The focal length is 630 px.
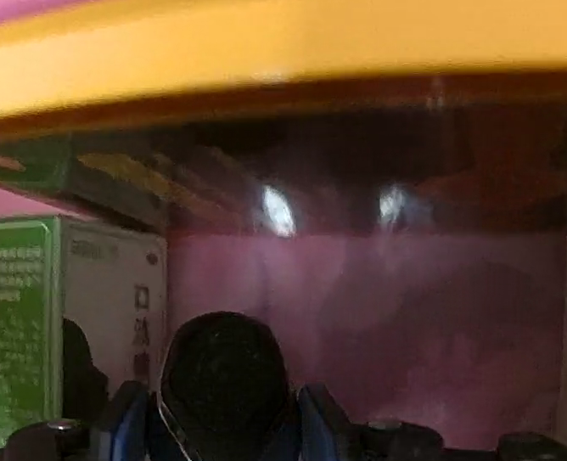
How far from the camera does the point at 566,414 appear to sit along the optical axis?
0.149m

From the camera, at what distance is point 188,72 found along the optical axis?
7.8 cm

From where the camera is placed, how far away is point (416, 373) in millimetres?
178

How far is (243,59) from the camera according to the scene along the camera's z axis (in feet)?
0.250

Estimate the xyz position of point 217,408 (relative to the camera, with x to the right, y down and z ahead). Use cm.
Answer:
(-1.4, 3.8, 13.1)

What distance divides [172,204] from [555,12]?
0.103 metres

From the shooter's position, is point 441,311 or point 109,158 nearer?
point 109,158

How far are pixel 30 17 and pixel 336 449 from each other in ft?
0.282

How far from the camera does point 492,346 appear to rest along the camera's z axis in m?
0.172

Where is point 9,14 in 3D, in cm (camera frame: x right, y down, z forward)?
(-4.2, -3.4, 8.8)

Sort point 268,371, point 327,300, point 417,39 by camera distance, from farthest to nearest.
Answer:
point 327,300, point 268,371, point 417,39

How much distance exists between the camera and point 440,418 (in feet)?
0.572

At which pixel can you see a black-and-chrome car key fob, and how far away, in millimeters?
[224, 422], 129 millimeters

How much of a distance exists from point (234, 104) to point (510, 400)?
0.129 m

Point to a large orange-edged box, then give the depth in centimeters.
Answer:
(373, 40), 7.2 centimeters

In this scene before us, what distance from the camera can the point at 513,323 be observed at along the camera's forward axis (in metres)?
0.170

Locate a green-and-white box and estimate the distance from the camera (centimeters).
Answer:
(20, 328), 15.0 centimeters

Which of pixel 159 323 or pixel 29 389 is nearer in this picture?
pixel 29 389

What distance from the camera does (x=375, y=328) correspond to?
184 mm

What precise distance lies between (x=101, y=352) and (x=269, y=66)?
0.375 ft
